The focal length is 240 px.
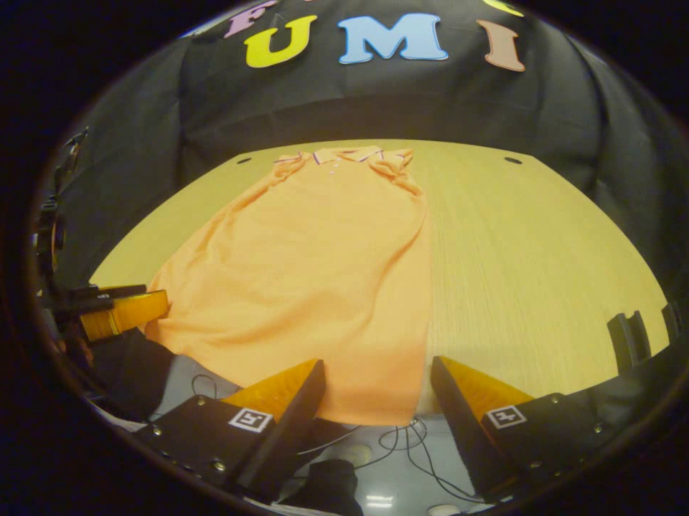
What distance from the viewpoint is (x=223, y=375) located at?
0.481 feet

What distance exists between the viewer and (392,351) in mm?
153

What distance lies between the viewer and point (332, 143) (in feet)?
2.136

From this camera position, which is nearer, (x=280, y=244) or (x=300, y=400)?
(x=300, y=400)

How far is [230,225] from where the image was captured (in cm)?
31.5

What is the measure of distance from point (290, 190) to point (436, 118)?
21.91 inches

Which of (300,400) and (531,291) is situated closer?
(300,400)

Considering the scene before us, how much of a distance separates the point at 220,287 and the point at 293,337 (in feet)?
0.366

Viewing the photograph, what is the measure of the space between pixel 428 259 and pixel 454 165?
341mm

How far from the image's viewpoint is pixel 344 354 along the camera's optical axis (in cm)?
15.6

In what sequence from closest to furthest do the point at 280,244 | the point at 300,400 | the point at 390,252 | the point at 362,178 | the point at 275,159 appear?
the point at 300,400
the point at 390,252
the point at 280,244
the point at 362,178
the point at 275,159

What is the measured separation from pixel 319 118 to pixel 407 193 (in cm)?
56.8

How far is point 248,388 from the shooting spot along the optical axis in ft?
0.327

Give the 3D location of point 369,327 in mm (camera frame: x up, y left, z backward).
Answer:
(-61, -19, -171)

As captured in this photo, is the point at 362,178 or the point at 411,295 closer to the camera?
the point at 411,295

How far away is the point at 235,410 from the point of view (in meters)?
0.069

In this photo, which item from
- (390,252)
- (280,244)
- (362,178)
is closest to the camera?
(390,252)

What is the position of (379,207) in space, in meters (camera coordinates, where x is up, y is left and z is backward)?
(0.079, -0.046, -0.305)

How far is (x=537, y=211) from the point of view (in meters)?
0.259

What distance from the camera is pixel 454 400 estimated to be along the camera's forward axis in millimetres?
85

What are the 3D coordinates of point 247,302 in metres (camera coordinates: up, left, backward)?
(-0.047, 0.094, -0.204)

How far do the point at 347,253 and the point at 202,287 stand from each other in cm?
17.3

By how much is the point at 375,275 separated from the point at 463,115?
0.710 metres
